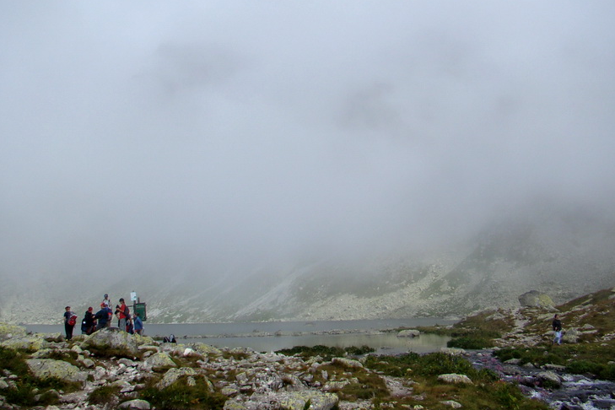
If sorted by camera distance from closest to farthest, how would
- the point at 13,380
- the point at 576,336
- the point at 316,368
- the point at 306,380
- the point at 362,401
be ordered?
the point at 13,380
the point at 362,401
the point at 306,380
the point at 316,368
the point at 576,336

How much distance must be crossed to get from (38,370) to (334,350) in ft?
144

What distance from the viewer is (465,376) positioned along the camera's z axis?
86.1 feet

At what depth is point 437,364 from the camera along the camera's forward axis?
116 feet

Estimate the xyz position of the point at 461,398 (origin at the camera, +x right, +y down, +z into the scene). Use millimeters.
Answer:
(7963, 9940, 21482)

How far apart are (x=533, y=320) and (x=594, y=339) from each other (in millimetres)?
33198

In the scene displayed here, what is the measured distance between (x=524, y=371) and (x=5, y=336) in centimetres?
3938

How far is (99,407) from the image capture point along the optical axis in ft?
54.0

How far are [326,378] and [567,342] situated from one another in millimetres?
37601

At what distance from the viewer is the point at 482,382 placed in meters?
26.1

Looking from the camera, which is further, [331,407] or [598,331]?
[598,331]

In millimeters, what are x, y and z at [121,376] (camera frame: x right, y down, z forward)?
(-9464, 8705, 21155)

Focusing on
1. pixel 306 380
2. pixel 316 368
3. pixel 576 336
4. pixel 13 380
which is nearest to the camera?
pixel 13 380

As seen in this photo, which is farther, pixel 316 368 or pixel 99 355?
pixel 316 368

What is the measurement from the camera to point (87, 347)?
978 inches

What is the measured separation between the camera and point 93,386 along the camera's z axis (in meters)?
19.3

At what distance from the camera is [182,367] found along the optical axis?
24369 millimetres

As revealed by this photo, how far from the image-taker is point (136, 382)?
2029 centimetres

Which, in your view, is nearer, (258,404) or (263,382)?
(258,404)

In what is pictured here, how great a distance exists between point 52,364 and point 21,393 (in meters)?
3.43

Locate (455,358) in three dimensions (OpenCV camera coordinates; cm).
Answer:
(1407, 1459, 3953)

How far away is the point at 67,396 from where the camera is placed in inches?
696

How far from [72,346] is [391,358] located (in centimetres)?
3150
